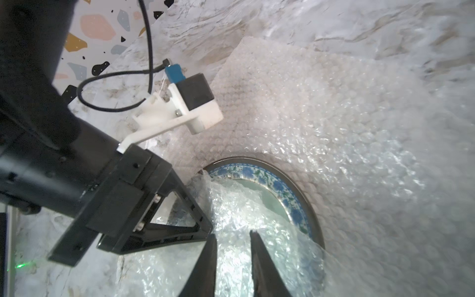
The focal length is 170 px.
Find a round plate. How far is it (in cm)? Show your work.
Position in the image: (253, 172)
Opposite edges: (265, 205), (285, 174)
Apparent span = sqrt((285 - 265)^2 + (205 - 174)^2) = 37 px
Physical span ≈ 3.6 cm
Distance from the camera = focal length * physical span / apparent span = 170 * 3.6 / 37 = 16.5 cm
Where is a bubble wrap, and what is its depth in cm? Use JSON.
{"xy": [342, 119], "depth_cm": 17.6}
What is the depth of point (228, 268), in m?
0.16
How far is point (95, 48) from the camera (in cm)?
40.7
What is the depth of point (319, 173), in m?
0.17
